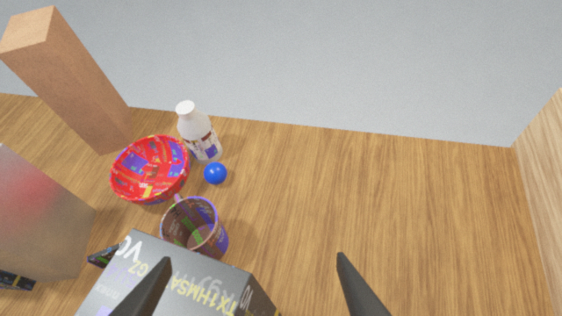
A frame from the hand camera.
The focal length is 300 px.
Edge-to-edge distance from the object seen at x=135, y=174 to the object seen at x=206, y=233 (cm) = 2
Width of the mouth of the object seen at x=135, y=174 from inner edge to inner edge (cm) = 12
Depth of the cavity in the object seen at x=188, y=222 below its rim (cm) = 8
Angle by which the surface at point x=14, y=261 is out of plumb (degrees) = 0
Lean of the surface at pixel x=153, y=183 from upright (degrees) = 90
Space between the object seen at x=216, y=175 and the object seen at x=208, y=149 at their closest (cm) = 2
